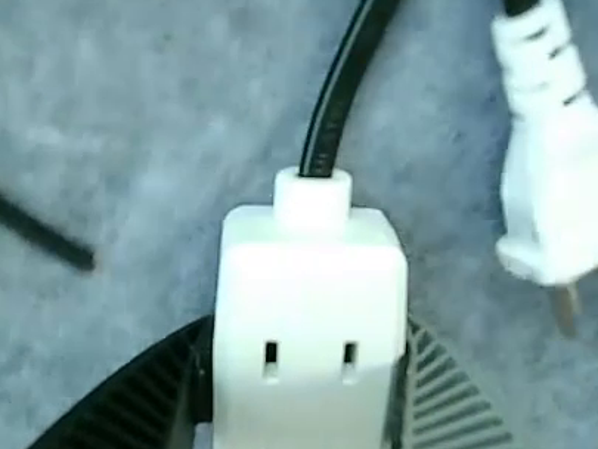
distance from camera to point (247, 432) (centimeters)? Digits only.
11.0
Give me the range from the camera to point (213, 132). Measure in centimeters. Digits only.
10.0
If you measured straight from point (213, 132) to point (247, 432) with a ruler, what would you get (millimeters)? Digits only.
50
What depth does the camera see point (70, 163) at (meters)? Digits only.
0.101
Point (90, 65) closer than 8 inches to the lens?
Yes
